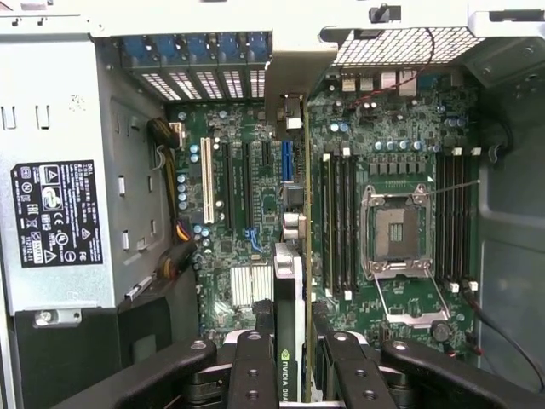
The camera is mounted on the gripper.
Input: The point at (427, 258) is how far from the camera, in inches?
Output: About 14.4in from the camera.
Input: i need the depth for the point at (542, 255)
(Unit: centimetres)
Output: 28.6cm from the camera.
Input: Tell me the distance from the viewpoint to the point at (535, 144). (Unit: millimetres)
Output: Close to 290mm.
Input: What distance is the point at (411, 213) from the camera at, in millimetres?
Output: The depth is 360mm.
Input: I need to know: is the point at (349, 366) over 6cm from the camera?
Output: yes
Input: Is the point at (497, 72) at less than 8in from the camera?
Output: no
